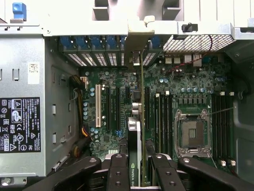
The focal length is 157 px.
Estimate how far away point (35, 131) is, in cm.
18.0
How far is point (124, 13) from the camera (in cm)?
34.9
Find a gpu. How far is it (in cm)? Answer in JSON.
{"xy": [134, 147], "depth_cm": 13.1}
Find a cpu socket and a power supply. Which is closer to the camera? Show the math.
Cpu socket: pixel (192, 133), depth ~ 32.8 cm
Power supply: pixel (24, 120), depth ~ 17.9 cm
Compare the depths: 17.9 < 32.8
Answer: power supply
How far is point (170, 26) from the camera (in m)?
0.18
